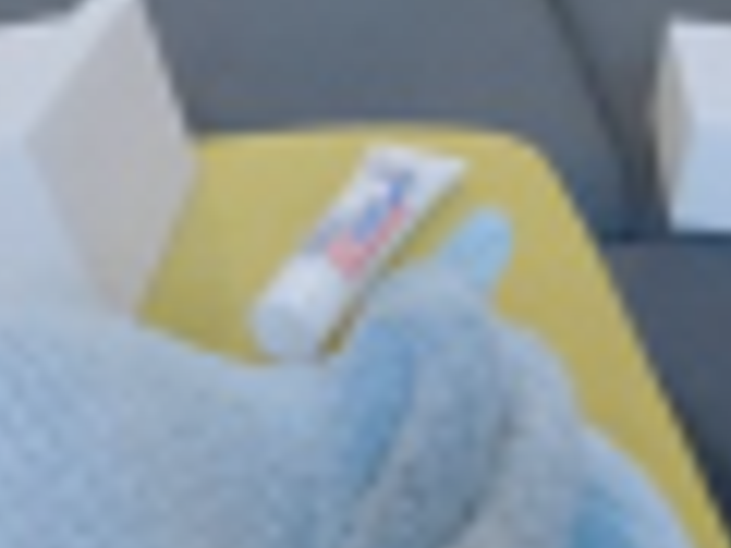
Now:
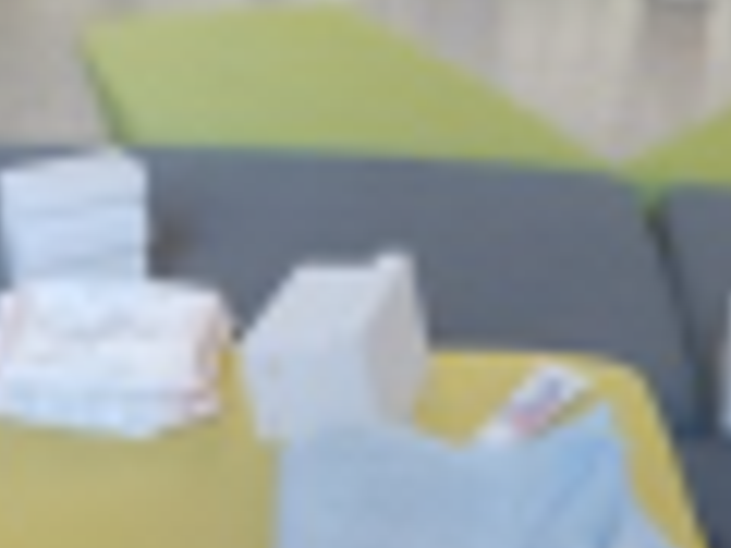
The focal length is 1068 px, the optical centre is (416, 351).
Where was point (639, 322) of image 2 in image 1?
[525, 78]
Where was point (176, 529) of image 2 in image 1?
out of view
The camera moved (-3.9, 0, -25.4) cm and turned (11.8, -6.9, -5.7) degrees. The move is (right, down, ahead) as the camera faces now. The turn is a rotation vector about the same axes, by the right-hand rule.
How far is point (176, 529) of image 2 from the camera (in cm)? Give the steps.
Match in image 1: out of view, so can't triangulate
Estimated depth ≈ 52.5 cm
